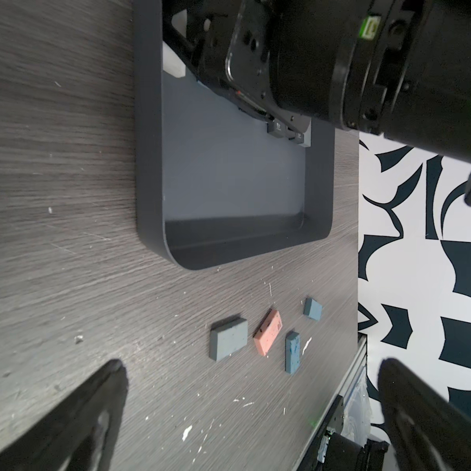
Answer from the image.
(1) Can you tell which is nearer the fingertips, the blue eraser at (291, 339) or the pink eraser at (270, 327)?
Solution: The pink eraser.
(2) how far do the fingers have to go forward to get to the grey eraser at (229, 337)
No need to be exact. Don't use digits.
Solution: Twelve centimetres.
(3) Before grasping the grey eraser at (229, 337), does the gripper need to go left?
Solution: Yes.
